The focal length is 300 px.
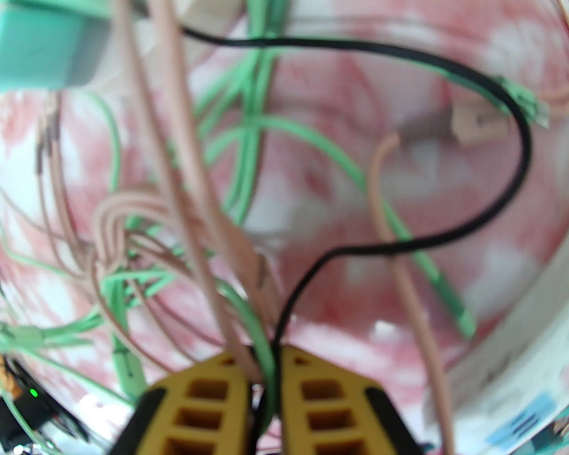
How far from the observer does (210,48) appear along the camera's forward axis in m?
0.097

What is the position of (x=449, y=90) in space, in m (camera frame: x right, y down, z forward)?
(0.060, -0.041, 0.076)

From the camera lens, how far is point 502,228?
0.256 feet

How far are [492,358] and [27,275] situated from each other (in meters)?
0.308

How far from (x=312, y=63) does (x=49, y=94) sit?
15.7 cm

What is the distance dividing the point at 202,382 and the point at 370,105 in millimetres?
96

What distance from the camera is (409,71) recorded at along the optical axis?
0.259 feet

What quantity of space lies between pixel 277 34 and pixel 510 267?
0.120m

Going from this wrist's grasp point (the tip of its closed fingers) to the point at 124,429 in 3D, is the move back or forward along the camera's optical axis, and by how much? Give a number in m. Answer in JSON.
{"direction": "back", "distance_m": 0.047}

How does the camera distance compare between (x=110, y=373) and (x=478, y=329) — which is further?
(x=110, y=373)

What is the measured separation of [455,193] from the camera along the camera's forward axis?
82 mm

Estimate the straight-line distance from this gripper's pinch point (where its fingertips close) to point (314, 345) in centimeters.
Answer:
2.6

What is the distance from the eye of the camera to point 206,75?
0.100 meters

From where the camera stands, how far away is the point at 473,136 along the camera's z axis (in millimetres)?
75

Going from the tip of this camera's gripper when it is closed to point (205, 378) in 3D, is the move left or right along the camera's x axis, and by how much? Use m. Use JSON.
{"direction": "left", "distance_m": 0.018}

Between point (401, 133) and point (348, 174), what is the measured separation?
0.074 ft

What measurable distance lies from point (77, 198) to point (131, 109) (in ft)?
0.202

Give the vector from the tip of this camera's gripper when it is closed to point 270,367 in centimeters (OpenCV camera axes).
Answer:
(-0.1, -0.9, -1.9)

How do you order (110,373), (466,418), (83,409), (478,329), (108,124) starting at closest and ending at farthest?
(466,418) → (478,329) → (108,124) → (110,373) → (83,409)

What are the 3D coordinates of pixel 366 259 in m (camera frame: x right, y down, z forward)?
(0.034, 0.015, 0.096)

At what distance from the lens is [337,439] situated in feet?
0.146

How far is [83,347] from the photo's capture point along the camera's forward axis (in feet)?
0.561

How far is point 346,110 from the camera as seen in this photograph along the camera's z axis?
88 mm

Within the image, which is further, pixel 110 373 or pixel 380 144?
pixel 110 373

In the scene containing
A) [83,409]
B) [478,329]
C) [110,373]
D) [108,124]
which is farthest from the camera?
[83,409]

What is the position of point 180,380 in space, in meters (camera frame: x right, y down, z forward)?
(-0.022, 0.042, 0.065)

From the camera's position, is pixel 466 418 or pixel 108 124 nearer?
pixel 466 418
